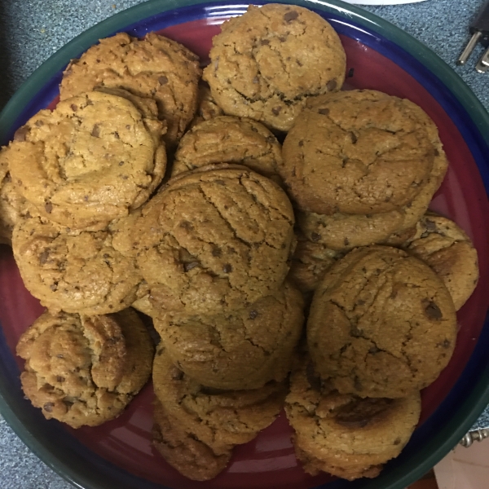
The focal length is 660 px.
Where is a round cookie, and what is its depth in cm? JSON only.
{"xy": [214, 240], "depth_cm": 29.4}
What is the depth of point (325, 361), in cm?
30.5
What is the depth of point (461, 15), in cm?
38.6
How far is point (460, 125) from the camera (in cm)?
32.6
